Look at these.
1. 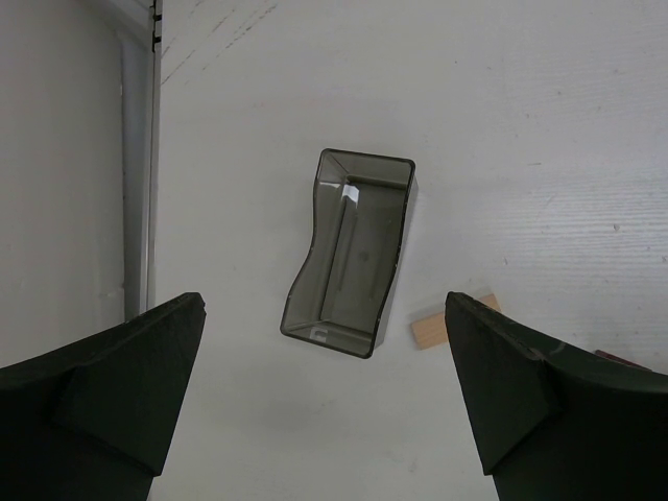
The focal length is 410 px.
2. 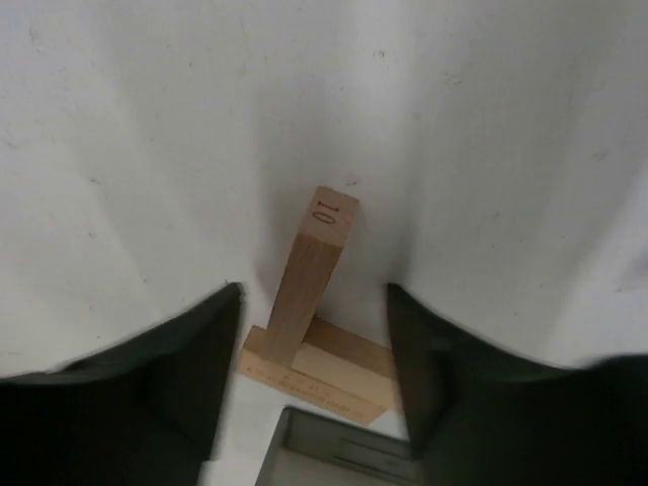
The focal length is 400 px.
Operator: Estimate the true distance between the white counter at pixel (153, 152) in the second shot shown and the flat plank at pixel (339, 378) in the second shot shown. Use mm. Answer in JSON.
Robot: {"value_mm": 119}
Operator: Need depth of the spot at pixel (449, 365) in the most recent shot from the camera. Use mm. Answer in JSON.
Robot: {"value_mm": 74}
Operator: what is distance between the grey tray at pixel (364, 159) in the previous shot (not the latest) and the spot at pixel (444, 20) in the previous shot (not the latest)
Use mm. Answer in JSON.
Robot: {"value_mm": 173}
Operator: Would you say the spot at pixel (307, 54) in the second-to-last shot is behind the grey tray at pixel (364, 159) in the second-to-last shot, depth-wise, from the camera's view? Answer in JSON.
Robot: {"value": true}
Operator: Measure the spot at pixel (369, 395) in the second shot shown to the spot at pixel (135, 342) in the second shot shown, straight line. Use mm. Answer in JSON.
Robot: {"value_mm": 118}
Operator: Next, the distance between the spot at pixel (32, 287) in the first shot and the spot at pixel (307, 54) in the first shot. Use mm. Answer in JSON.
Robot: {"value_mm": 374}
